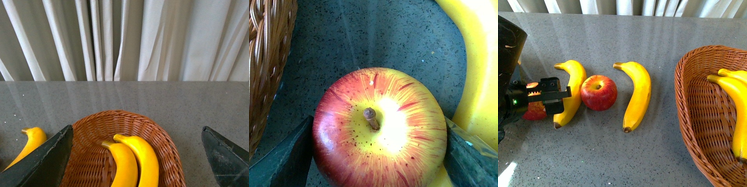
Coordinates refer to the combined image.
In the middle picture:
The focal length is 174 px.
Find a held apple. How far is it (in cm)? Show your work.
Pixel: (380, 121)
Edges: (313, 127), (446, 127)
Size in pixels = 446 - 313 = 133 px
Actual size: about 6.2 cm
Depth = focal length * actual size / size in pixels = 174 * 6.2 / 133 = 8.1 cm
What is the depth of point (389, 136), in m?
0.077
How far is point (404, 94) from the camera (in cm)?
8.1
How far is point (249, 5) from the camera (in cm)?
15.4
